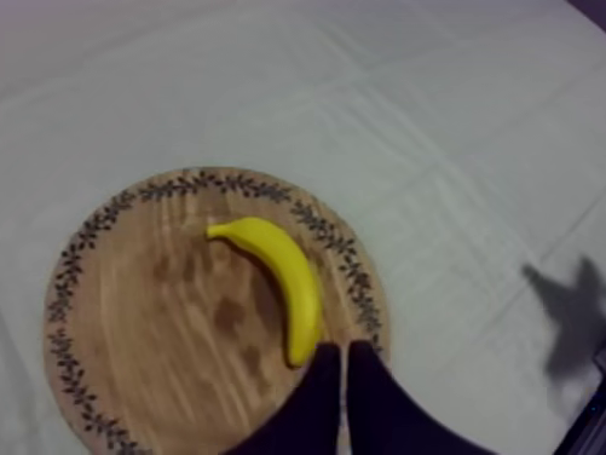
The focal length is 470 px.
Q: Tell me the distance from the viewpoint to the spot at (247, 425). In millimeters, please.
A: 372 millimeters.
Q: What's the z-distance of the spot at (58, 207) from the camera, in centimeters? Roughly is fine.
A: 46 centimeters.
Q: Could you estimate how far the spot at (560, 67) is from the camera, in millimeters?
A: 690 millimeters.
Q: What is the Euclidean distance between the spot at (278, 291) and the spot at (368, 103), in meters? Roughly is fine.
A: 0.28 meters.
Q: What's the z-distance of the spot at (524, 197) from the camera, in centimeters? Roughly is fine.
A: 53 centimeters.
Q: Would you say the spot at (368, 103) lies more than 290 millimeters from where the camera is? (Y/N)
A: Y.
